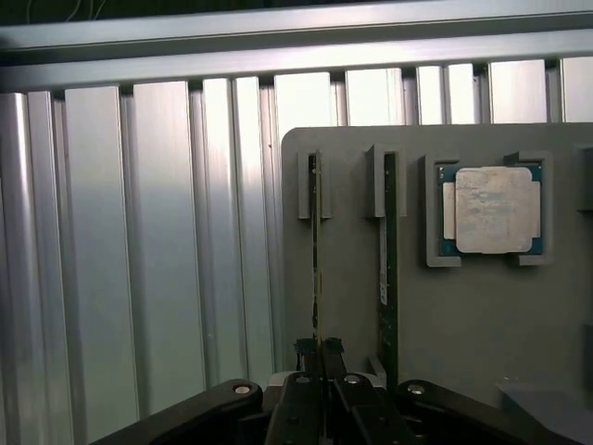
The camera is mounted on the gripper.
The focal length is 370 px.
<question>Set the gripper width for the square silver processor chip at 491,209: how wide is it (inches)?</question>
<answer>around 1.6 inches</answer>
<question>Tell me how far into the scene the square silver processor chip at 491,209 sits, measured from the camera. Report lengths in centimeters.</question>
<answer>around 18.0 centimeters</answer>
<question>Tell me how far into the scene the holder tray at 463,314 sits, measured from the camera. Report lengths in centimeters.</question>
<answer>around 19.5 centimeters</answer>
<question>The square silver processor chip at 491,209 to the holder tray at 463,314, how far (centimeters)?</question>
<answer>around 5.9 centimeters</answer>
